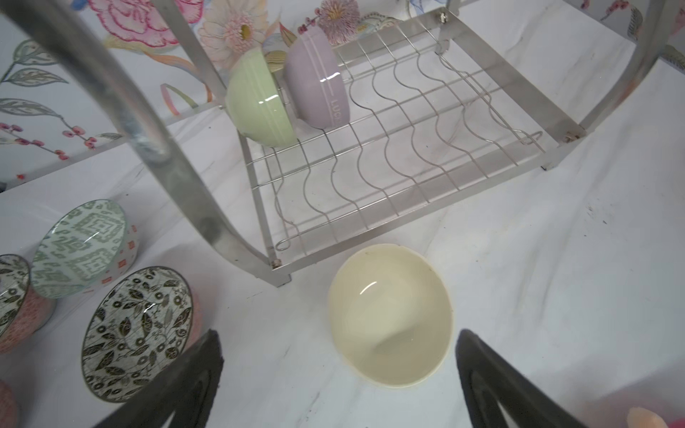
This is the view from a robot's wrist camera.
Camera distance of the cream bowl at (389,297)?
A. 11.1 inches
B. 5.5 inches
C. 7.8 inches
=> A. 11.1 inches
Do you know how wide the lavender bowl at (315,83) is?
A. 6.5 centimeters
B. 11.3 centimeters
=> A. 6.5 centimeters
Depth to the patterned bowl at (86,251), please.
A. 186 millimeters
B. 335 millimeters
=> B. 335 millimeters
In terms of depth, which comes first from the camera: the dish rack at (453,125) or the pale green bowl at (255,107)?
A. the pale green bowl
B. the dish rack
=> A. the pale green bowl
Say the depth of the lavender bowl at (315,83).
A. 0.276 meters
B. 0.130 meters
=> A. 0.276 meters
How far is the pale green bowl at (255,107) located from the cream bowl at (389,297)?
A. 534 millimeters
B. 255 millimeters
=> B. 255 millimeters
